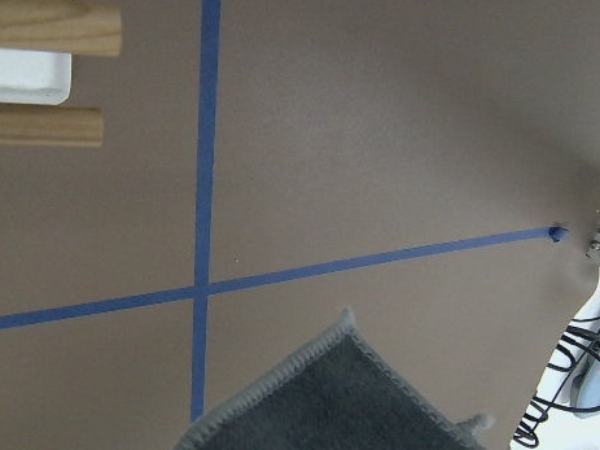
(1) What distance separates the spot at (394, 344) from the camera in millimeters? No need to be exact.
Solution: About 539 mm
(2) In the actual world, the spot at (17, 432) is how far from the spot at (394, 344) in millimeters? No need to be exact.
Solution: About 312 mm
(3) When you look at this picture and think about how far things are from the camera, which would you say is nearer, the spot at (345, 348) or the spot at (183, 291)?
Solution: The spot at (345, 348)
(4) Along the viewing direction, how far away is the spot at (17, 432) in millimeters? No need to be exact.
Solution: About 416 mm
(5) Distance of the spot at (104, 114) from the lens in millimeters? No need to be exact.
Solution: About 323 mm
